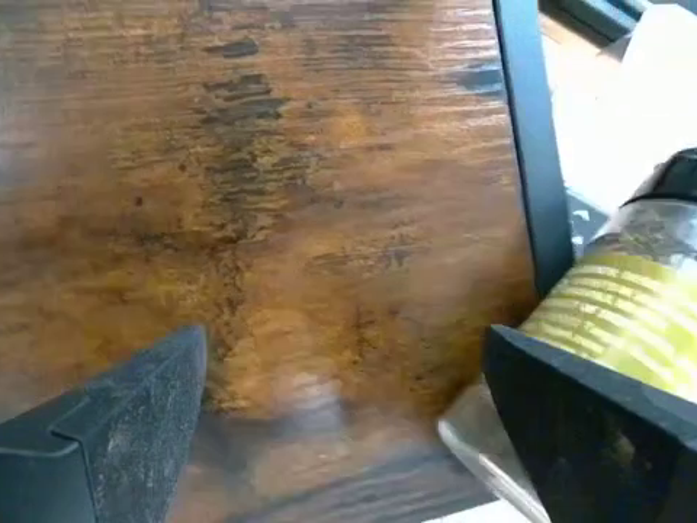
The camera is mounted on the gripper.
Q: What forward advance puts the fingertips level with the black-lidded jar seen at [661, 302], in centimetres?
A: 1.8 cm.
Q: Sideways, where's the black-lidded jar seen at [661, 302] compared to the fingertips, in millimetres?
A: Right by 86 mm.
